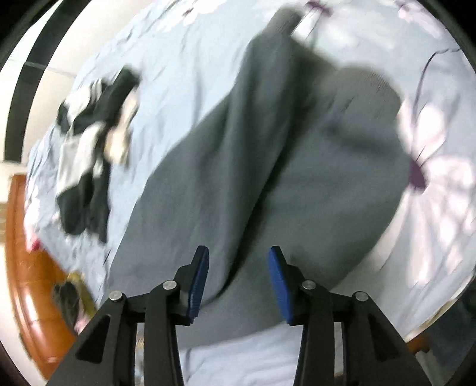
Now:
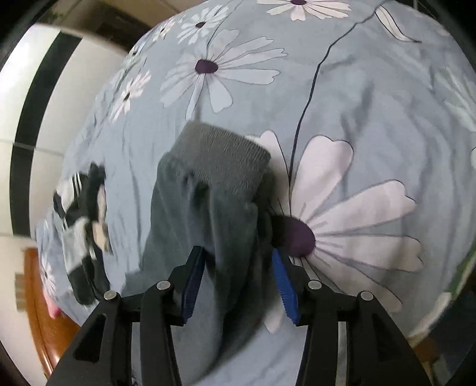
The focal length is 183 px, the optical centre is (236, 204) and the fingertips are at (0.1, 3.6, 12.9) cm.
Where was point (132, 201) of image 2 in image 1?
[187, 102]
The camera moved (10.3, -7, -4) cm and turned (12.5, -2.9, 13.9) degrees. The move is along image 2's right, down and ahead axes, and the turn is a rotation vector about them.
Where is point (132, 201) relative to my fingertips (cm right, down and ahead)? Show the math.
In image 1: (187, 102)
Lens distortion: too large to triangulate
Estimated depth ~ 29.0 cm
Right of the camera ~ -18.6 cm
Down from the camera ~ -0.4 cm
Offset = (right, down, depth) - fingertips = (-18.6, -0.4, 29.0) - (0.1, 3.6, 12.9) = (-18.7, -4.0, 16.1) cm
Between the fingers? no
